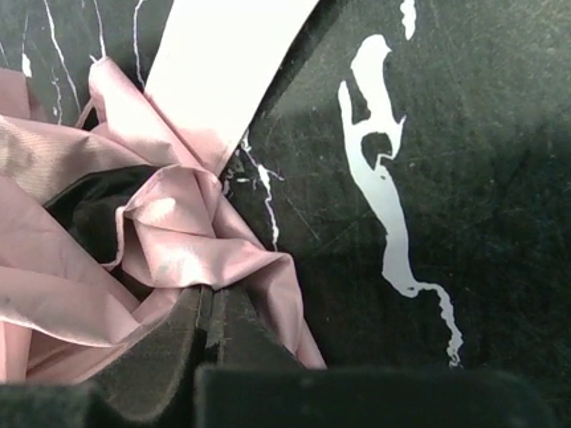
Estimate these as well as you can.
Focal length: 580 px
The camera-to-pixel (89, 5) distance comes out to 15.2cm.
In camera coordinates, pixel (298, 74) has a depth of 12.1cm.
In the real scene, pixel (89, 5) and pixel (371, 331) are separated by 11.2cm, point to point.
